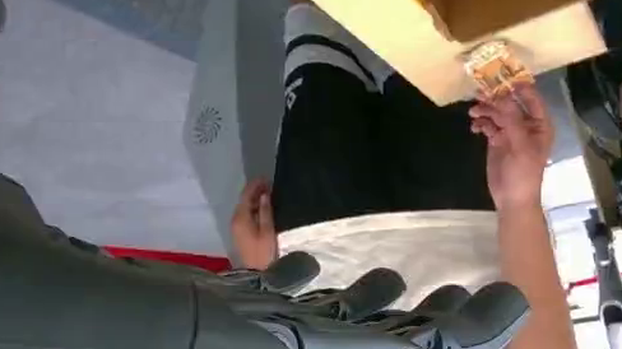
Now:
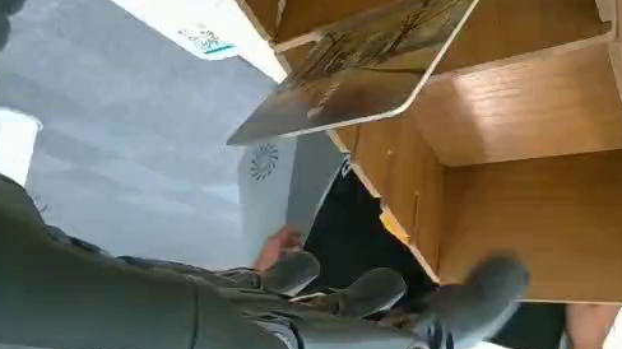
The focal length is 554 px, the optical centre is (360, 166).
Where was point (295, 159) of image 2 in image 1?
[239, 115]
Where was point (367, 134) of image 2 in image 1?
out of view
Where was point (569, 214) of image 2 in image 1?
out of view
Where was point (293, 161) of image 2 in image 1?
[238, 116]
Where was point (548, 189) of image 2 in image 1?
out of view
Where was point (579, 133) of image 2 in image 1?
out of view
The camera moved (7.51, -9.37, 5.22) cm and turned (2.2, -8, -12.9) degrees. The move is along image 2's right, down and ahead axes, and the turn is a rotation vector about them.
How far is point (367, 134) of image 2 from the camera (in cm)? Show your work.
In image 1: out of view, so can't triangulate
Depth by eye ≈ 21.6 cm
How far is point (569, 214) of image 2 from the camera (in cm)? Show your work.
In image 1: out of view, so can't triangulate
Depth by eye ≈ 22.2 cm
